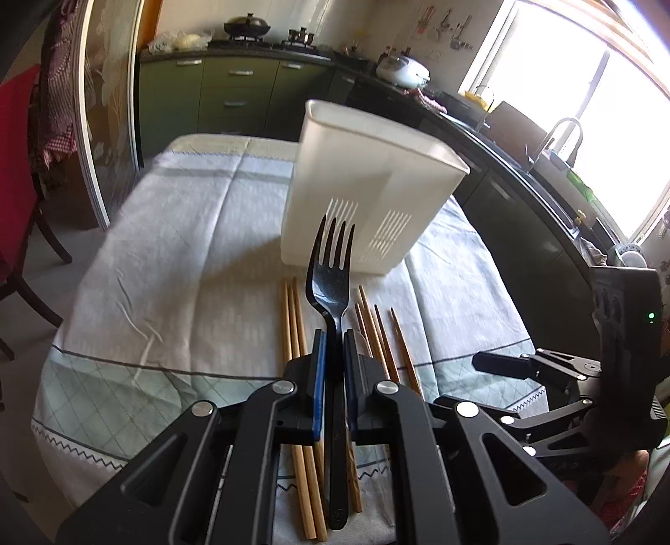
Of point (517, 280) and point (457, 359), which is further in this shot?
point (517, 280)

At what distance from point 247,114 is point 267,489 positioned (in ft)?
6.021

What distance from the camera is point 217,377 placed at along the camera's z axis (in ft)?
0.592

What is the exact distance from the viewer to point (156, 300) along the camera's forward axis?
19.9cm

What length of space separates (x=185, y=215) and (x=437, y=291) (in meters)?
0.331

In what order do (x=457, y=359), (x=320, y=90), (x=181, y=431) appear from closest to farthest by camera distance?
(x=181, y=431) → (x=457, y=359) → (x=320, y=90)

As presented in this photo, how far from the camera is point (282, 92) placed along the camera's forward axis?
1.362 metres

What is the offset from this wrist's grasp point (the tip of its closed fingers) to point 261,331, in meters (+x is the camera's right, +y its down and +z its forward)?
(-0.062, 0.015, 0.087)

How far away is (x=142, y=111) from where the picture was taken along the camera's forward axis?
0.986 meters

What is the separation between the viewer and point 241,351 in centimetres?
20.2

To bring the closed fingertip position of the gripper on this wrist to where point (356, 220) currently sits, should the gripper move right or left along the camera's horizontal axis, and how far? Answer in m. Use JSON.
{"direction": "right", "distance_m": 0.022}

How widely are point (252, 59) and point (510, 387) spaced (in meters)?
1.798

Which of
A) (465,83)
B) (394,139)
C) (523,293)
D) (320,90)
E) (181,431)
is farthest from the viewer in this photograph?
(320,90)

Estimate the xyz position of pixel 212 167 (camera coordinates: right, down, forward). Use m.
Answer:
(-0.185, -0.164, 0.341)

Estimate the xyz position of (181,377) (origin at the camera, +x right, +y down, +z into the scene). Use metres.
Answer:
(-0.121, 0.082, 0.169)

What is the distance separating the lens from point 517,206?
708 millimetres

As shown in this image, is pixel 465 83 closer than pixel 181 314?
No

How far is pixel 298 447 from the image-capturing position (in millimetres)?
163

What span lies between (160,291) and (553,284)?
1.007 m

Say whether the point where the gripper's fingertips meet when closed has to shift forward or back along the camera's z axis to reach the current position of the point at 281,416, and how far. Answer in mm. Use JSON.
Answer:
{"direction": "back", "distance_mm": 61}

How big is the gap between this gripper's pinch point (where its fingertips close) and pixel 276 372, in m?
0.095

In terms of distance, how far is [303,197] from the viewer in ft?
0.658

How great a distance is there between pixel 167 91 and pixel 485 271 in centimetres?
173.1

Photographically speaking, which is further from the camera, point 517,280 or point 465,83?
point 465,83

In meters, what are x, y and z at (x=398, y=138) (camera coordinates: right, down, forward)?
(0.062, -0.129, 0.214)

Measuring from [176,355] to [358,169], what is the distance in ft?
0.681

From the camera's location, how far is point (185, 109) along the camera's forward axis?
1.148 meters
